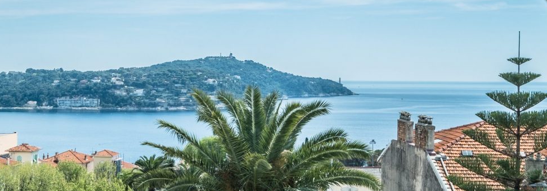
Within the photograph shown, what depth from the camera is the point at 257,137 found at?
6556 mm

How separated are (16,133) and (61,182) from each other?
22132 mm

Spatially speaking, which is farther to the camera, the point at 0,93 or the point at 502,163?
the point at 0,93

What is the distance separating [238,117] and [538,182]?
4.31 m

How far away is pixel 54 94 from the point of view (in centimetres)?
4034

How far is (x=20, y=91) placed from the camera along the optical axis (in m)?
38.4

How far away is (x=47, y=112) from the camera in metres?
41.3

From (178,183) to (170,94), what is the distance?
1150 inches

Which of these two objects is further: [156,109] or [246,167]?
[156,109]

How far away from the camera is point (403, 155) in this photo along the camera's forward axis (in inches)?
451

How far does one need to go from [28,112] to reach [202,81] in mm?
12871

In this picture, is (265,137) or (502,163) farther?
(502,163)

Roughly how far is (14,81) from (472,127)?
34059mm

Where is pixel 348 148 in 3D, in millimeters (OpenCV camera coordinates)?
(682, 486, 6196)

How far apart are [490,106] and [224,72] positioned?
16.4 m

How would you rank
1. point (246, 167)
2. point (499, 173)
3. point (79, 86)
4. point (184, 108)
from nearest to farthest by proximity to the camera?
1. point (246, 167)
2. point (499, 173)
3. point (184, 108)
4. point (79, 86)

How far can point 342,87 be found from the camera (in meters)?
41.1

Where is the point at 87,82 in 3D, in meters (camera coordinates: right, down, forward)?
(-11.82, -0.84, 43.01)

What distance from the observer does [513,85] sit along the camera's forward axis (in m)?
9.85

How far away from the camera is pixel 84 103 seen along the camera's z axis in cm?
4035

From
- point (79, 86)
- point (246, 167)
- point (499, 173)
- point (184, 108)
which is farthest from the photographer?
point (79, 86)

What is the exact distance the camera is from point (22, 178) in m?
17.4

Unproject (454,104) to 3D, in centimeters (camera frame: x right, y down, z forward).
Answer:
(1142, 55, 4268)
